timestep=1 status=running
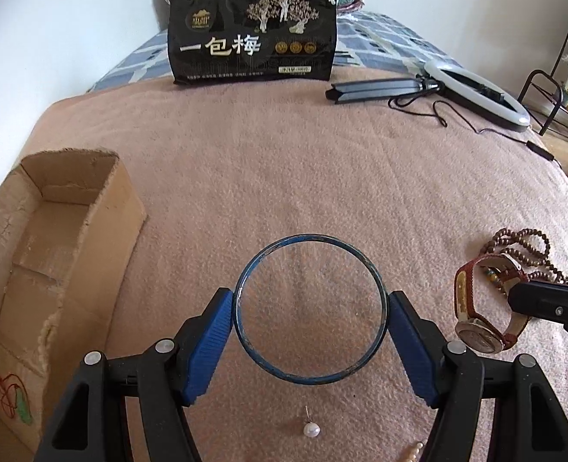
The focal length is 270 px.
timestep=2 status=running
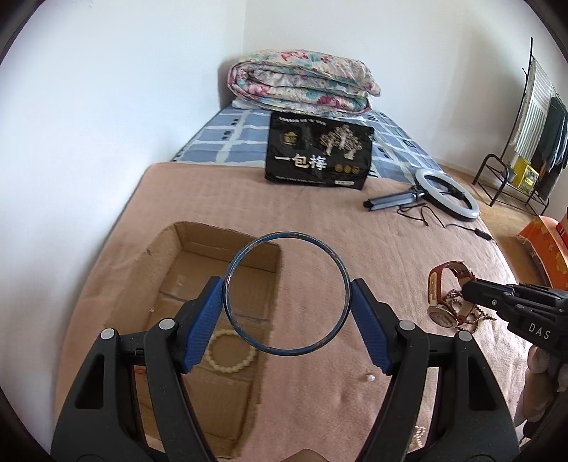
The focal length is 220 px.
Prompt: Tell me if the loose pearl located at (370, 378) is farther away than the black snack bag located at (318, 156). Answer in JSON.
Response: {"value": false}

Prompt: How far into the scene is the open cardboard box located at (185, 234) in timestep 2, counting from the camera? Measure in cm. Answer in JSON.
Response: {"value_cm": 29.6}

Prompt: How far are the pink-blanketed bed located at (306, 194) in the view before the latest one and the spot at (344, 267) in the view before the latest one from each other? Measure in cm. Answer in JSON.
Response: {"value_cm": 7.0}

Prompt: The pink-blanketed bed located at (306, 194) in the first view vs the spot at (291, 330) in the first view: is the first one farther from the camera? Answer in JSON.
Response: {"value": true}

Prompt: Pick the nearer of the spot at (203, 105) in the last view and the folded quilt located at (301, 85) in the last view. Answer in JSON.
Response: {"value": "spot at (203, 105) in the last view"}

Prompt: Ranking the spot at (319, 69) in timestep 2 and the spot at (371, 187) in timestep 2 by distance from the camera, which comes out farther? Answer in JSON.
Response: {"value": "spot at (319, 69) in timestep 2"}

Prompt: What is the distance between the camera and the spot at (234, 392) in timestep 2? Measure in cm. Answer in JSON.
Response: {"value_cm": 18.5}

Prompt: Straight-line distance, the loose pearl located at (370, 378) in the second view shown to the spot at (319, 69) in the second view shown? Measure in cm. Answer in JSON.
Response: {"value_cm": 106.7}

